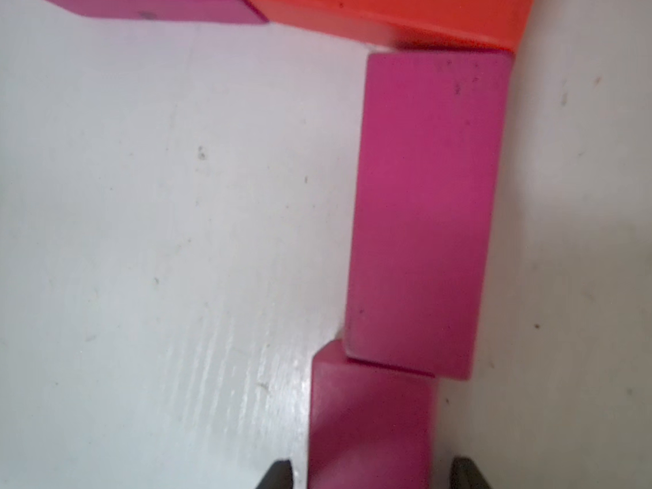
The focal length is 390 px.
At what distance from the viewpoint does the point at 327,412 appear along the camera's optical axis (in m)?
0.088

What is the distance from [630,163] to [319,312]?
80 millimetres

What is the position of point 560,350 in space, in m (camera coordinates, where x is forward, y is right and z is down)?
(0.086, 0.057, 0.024)

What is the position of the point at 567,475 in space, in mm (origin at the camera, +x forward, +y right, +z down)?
(87, 60, 53)

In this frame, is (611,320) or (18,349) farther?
(18,349)

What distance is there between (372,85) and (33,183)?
11.5 cm

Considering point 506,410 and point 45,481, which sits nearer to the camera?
point 506,410

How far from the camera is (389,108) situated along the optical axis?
8.3 cm

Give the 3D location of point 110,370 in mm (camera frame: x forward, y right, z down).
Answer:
(128, -67, 37)

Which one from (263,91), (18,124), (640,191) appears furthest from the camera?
(18,124)

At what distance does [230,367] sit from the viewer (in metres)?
0.114

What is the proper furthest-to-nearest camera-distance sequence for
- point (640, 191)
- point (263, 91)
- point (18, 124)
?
point (18, 124) → point (263, 91) → point (640, 191)

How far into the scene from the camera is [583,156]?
8.2cm

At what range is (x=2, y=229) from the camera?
14.0 cm

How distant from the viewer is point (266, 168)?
10.5cm

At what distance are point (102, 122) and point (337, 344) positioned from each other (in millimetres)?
92

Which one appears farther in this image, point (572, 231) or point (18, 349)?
point (18, 349)

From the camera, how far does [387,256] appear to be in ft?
0.277

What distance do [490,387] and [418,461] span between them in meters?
0.026

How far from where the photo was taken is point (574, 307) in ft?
0.279

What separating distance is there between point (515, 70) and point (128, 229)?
112mm

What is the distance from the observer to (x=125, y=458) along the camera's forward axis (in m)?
0.128
